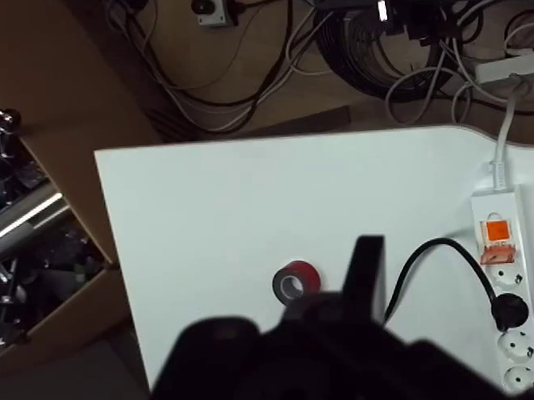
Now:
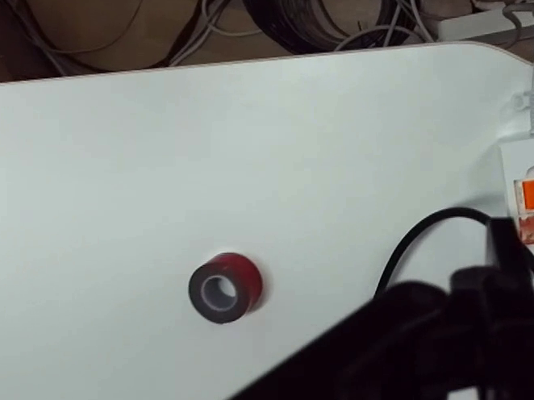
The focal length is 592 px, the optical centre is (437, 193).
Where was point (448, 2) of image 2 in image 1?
[486, 47]
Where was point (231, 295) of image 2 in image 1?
[300, 289]
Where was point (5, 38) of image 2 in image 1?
[136, 78]
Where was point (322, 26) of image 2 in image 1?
[381, 66]
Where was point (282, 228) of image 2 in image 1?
[333, 245]
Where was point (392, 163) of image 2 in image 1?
[405, 204]
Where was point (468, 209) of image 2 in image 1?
[449, 239]
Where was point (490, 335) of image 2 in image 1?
on the gripper
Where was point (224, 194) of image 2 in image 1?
[296, 221]
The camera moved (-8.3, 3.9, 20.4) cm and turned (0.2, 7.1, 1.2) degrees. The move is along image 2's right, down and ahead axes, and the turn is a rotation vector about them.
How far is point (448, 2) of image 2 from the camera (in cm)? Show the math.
Same point in image 1: (486, 47)
Lens distortion: small
Corrected for the turn = (486, 47) rotated by (-0.2, -7.1, -1.2) degrees = (409, 49)
Shift in y = 49 − 2 = 47 px
Pixels from centre = 49 − 193 = -144 px
Depth = (focal length × move down − pixels from centre × move ahead) ÷ shift = (592 × 3.9 − (-144) × 20.4) ÷ 47 = (2308.8 − (-2937.6)) ÷ 47 = 5246.4 ÷ 47 = 111.6 cm
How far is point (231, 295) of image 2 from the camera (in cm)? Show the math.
Same point in image 1: (300, 289)
Lens distortion: small
Corrected for the turn = (300, 289) rotated by (-0.2, -7.1, -1.2) degrees = (222, 299)
Shift in x = 222 − 231 = -9 px, too small to triangulate
Depth ≈ 47.3 cm
